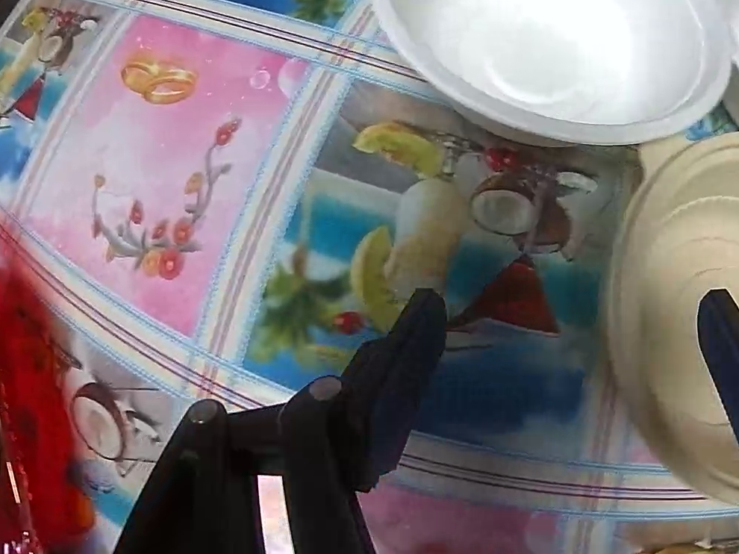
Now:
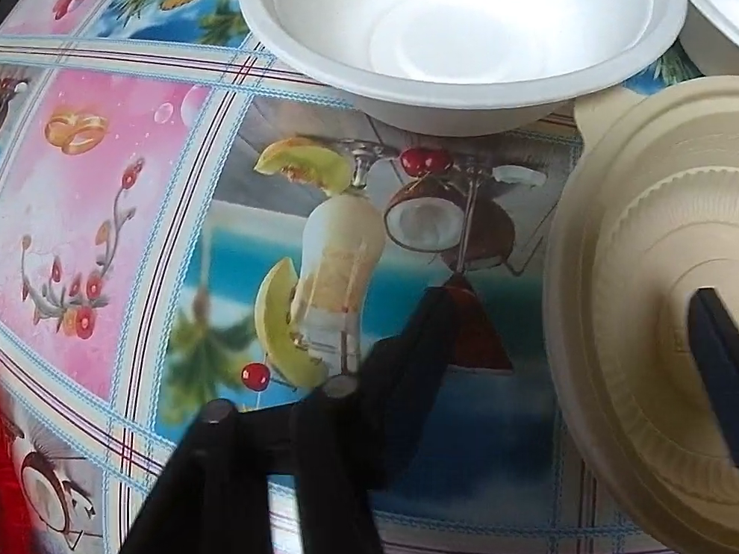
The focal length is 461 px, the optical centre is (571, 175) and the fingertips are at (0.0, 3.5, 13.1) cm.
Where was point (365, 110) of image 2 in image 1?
[458, 111]
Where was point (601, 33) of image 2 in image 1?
[661, 83]
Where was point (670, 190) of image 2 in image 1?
[695, 210]
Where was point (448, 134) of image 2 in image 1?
[525, 141]
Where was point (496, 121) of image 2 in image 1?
[576, 143]
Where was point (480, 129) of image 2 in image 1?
[552, 143]
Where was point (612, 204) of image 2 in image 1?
[654, 220]
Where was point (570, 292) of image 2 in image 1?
[618, 284]
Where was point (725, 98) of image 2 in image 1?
out of view
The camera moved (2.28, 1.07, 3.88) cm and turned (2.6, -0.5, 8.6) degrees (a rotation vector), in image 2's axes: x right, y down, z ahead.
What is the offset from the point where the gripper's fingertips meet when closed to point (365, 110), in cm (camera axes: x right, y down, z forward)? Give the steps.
Match in image 1: (458, 111)
Lens distortion: too large to triangulate
Estimated depth ≈ 13.7 cm
Right of the camera ≈ -6.6 cm
Down from the camera ≈ -2.1 cm
From the fingertips = (right, down, depth) − fingertips = (-6.6, -2.1, 13.7) − (0.0, 3.5, 13.1) = (-6.6, -5.6, 0.6) cm
Would closing now pinch that exact spot? no
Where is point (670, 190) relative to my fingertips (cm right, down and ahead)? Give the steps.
Match in image 1: (695, 210)
Lens distortion: small
With the camera's turn undone = (695, 210) rotated by (-2.6, 0.5, -8.6) degrees = (705, 212)
Disparity in x = 705 − 670 = 35 px
Pixels from centre = 705 − 571 = 134 px
Depth = (focal length × move right − pixels from centre × move ahead) / disparity = (461 × 2.28 − 134 × 3.88) / 35 = (1051.08 − 519.92) / 35 = 531.16 / 35 = 15.2 cm
Right of the camera = (x − centre x) × depth / focal length = (670 − 571) × 15.2 / 461 = 3.3 cm
Down from the camera = (y − centre y) × depth / focal length = (190 − 175) × 15.2 / 461 = 0.5 cm
From the fingertips = (right, down, depth) − fingertips = (3.3, 0.5, 15.2) − (0.0, 3.5, 13.1) = (3.3, -3.0, 2.1) cm
Would closing now pinch that exact spot? no
